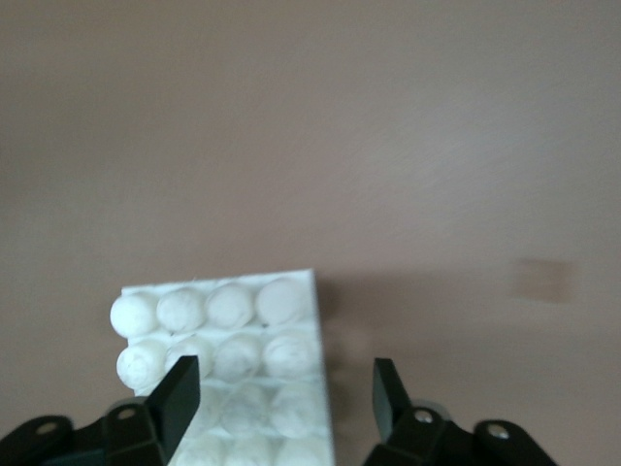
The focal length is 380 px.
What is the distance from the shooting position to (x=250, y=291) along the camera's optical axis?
0.618 ft

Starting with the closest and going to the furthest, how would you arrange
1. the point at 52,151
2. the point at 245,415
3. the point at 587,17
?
1. the point at 245,415
2. the point at 587,17
3. the point at 52,151

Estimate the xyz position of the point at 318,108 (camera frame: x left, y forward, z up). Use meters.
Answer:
(-0.003, 0.226, 0.076)

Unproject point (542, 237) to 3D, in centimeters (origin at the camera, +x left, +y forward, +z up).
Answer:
(-12.6, 20.4, -0.2)

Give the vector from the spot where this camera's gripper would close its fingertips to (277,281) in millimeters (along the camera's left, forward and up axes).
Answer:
(7, 22, 37)

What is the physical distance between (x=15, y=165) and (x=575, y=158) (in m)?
0.36

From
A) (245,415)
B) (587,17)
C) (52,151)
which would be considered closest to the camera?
(245,415)

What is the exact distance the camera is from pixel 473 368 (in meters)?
0.21

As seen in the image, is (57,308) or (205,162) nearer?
(205,162)

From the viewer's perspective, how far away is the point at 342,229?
22.4 centimetres

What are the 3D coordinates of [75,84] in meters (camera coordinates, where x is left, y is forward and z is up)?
(0.163, 0.255, 0.103)

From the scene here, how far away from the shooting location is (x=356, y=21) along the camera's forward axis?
22.1 cm

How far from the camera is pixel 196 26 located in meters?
0.24

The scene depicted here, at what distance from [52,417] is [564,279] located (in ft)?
0.77

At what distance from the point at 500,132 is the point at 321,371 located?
161 mm

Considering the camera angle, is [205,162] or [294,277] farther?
[205,162]

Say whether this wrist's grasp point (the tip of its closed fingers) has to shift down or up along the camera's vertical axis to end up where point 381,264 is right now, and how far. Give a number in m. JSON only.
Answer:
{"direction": "up", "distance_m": 0.042}

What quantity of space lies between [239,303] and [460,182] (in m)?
0.14

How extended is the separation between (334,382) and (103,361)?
0.16 m

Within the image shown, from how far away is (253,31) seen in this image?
23.2 cm

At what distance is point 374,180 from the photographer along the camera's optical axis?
221 millimetres

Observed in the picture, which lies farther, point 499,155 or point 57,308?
point 57,308

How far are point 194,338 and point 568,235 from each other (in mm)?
205

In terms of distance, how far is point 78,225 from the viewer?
0.26m

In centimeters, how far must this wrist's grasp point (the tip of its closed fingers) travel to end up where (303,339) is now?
2.0

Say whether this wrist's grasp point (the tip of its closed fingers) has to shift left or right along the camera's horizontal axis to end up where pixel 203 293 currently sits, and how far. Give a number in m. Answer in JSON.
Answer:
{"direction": "left", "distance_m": 0.045}

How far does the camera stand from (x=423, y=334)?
216 mm
